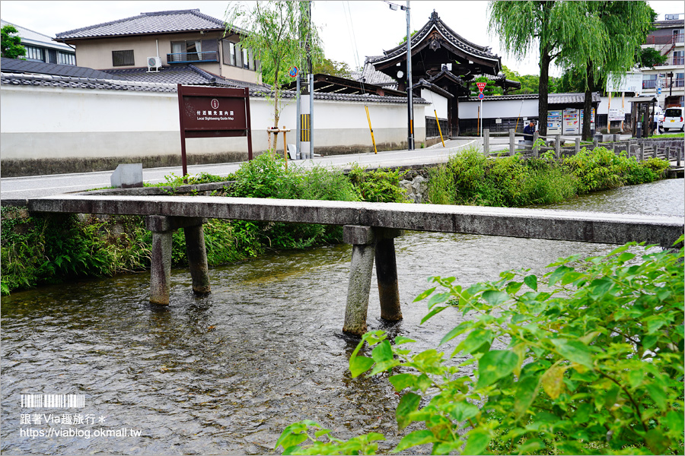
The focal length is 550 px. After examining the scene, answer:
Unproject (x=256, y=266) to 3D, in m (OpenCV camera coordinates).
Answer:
(-1.39, 0.62, 8.85)

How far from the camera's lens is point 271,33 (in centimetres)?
1631

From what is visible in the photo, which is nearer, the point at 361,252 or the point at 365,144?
the point at 361,252

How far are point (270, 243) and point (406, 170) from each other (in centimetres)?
449

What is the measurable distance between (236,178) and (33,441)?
673 centimetres

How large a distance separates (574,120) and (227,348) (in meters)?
38.5

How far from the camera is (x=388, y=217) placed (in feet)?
16.9

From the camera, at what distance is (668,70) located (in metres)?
51.5

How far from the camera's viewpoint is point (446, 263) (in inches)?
342

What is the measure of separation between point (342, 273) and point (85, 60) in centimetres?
2572

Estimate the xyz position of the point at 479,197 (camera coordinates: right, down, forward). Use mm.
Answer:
(3417, -767, 13719)

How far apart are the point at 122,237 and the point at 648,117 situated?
3869 centimetres

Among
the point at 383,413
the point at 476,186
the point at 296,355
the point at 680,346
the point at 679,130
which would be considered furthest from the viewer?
the point at 679,130

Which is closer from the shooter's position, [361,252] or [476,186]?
[361,252]

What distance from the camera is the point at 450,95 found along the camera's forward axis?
106 ft

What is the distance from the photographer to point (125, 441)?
12.3 ft

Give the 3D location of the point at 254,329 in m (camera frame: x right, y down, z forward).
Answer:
(-0.95, 1.09, 5.93)

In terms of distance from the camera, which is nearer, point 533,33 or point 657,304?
point 657,304

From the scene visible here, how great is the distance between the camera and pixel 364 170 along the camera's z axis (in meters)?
12.1

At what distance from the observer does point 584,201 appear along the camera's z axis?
1556 cm

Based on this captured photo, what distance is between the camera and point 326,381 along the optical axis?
183 inches

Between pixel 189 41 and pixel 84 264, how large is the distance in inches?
883

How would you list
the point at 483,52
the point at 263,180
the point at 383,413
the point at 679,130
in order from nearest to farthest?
the point at 383,413 < the point at 263,180 < the point at 483,52 < the point at 679,130
